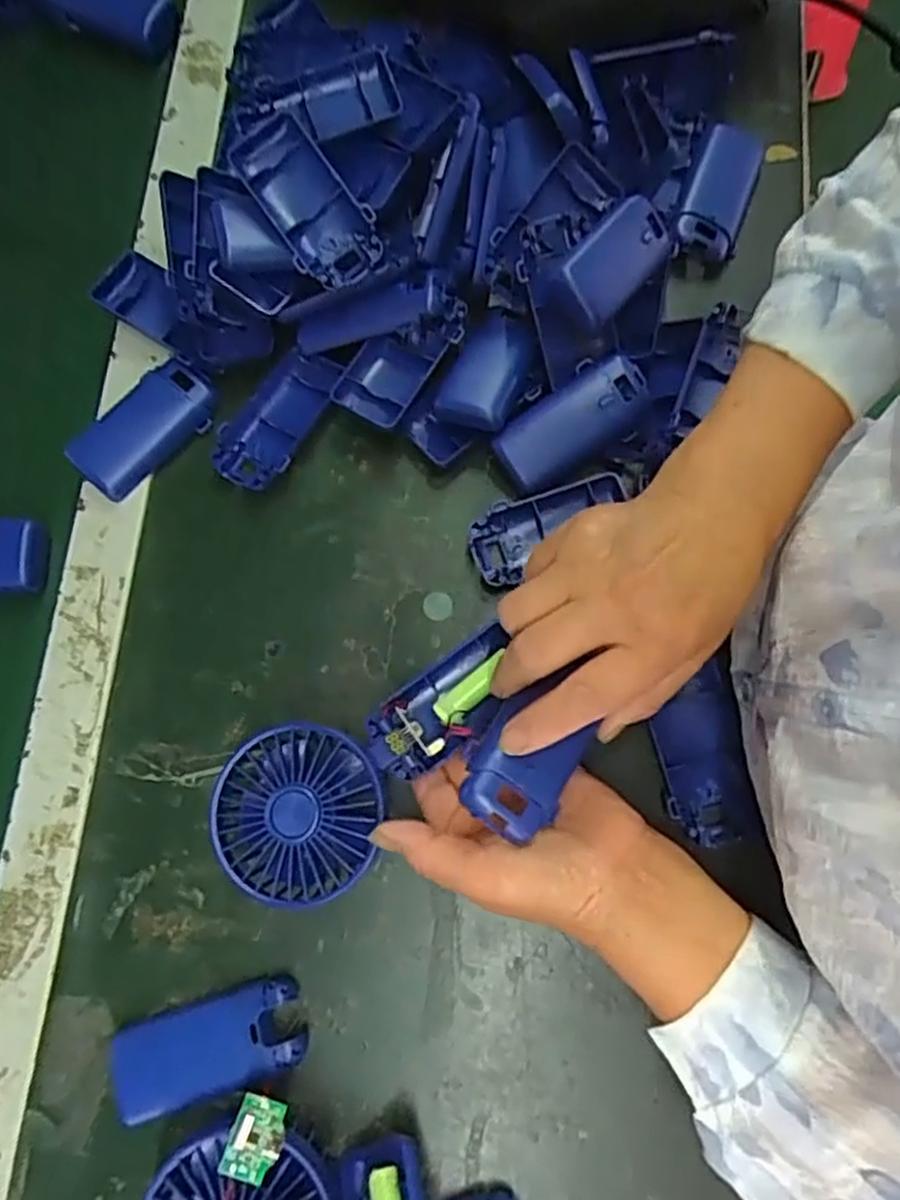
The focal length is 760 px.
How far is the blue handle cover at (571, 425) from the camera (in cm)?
44.8
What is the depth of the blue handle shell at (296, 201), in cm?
42.4
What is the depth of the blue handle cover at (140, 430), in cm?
46.4
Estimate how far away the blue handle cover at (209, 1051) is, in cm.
38.0
